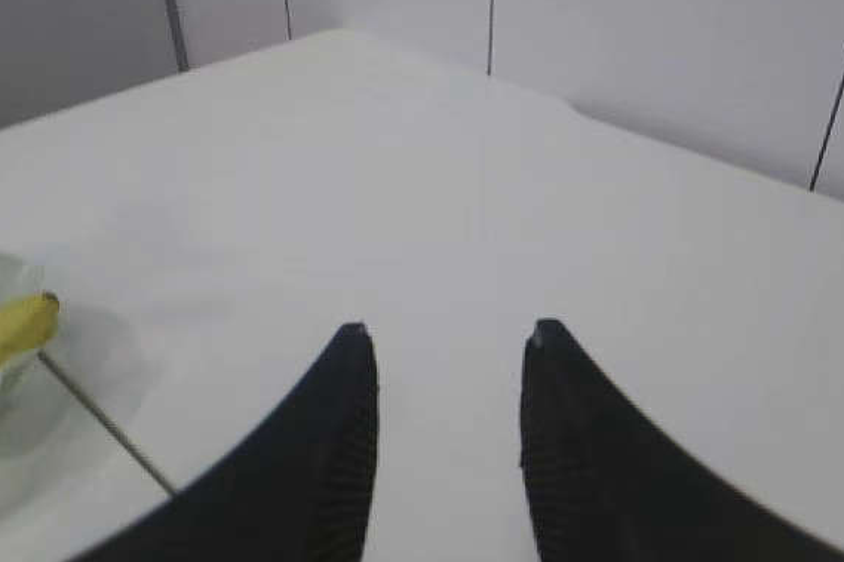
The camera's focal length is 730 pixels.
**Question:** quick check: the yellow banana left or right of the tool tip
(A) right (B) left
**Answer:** B

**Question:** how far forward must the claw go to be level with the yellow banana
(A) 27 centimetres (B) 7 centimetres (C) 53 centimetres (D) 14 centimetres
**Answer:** A

